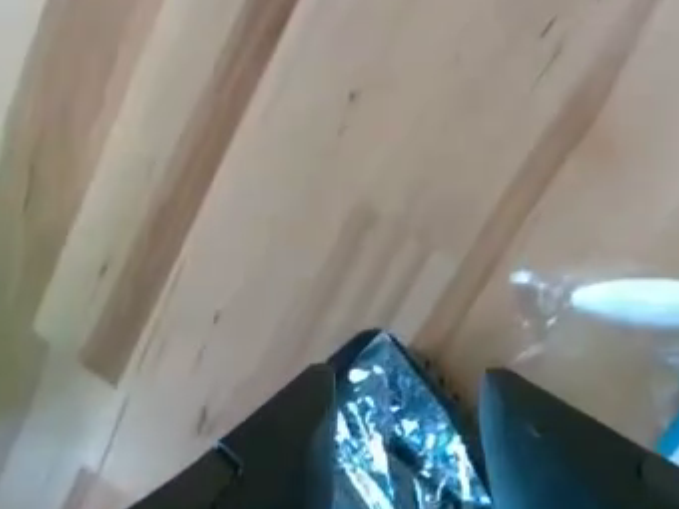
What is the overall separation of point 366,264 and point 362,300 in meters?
0.012

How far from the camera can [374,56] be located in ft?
0.687

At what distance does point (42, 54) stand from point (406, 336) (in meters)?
0.169

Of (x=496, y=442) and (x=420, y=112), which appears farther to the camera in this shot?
(x=420, y=112)

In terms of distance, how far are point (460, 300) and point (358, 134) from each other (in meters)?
0.063

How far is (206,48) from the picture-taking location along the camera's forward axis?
0.225 metres

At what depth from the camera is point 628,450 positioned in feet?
0.240

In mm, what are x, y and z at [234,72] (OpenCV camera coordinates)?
(-36, -61, 223)

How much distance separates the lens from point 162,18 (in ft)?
0.749

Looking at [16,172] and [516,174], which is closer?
[516,174]

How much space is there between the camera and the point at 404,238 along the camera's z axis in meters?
0.214

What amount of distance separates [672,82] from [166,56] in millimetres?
162

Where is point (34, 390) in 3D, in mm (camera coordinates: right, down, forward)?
(-126, 56, 264)

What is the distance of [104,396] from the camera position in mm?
255

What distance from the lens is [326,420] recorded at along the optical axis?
8.8 centimetres

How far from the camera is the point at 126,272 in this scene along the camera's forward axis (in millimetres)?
245

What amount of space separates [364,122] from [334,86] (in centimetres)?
1.5

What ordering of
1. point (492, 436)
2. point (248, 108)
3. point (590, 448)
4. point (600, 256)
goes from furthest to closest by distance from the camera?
1. point (248, 108)
2. point (600, 256)
3. point (492, 436)
4. point (590, 448)

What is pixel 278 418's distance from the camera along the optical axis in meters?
0.083

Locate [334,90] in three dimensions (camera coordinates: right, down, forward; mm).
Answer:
(-2, -53, 214)

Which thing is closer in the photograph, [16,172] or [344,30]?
[344,30]

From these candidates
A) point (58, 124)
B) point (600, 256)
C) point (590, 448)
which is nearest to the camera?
point (590, 448)

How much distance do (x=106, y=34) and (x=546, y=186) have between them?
0.529 ft
